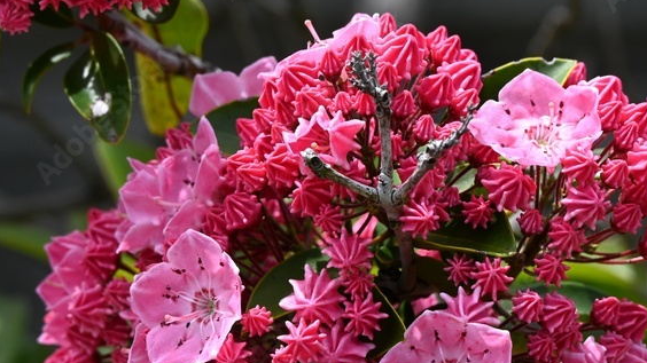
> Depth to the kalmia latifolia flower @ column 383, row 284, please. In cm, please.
25.2 cm.
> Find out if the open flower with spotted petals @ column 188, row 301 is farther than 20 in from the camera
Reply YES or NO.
NO.
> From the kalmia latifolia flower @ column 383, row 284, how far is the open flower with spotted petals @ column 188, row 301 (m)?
0.030 m.
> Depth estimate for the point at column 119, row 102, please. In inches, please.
10.3 in.
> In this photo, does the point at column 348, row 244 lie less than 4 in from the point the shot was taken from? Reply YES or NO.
NO.
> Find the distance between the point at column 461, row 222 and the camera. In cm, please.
24.7 cm.
